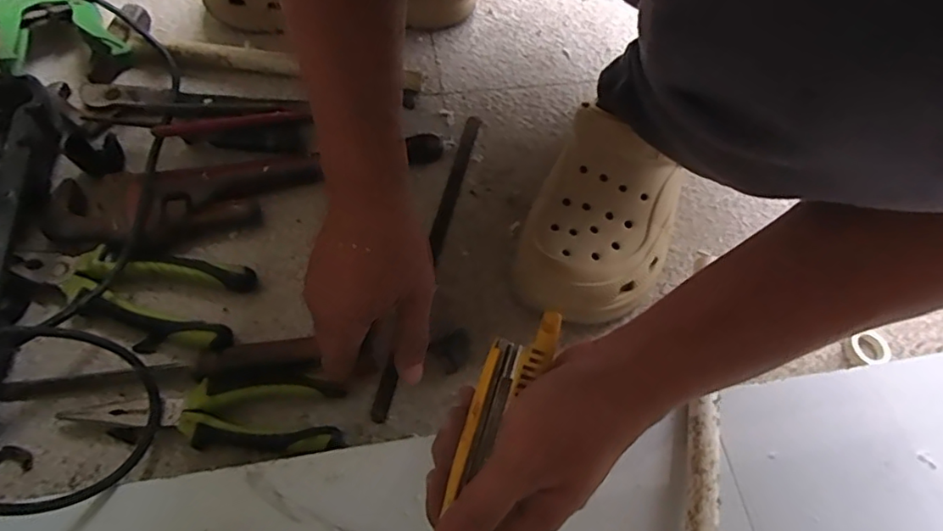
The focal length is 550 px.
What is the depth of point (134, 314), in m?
0.41
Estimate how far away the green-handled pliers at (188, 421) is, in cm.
39.4
